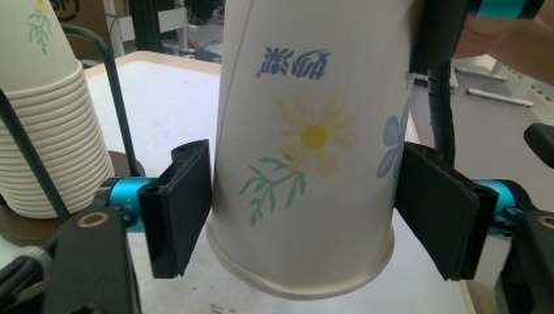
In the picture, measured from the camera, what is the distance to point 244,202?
0.086m

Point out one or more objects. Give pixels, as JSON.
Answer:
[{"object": "wire holder", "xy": [118, 98]}]

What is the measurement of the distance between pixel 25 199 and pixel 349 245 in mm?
223

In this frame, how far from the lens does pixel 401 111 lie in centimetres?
7.9

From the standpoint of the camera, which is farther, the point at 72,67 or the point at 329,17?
the point at 72,67

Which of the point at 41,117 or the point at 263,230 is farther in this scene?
the point at 41,117

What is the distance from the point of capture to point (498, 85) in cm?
291.5

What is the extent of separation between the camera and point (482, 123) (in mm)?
1993

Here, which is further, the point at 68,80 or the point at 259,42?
the point at 68,80

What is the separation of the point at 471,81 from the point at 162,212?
141.79 inches

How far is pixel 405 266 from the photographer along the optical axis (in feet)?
0.717

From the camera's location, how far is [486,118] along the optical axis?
2.095m

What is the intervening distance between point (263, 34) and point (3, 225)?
0.244 metres

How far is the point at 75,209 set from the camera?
8.28 inches

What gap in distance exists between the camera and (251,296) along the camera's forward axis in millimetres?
187

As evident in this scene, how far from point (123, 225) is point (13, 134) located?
0.454 ft

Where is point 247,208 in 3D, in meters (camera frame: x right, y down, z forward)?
(-0.009, 0.016, 0.086)

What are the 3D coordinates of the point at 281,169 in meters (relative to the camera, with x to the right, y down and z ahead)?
(0.001, 0.003, 0.079)
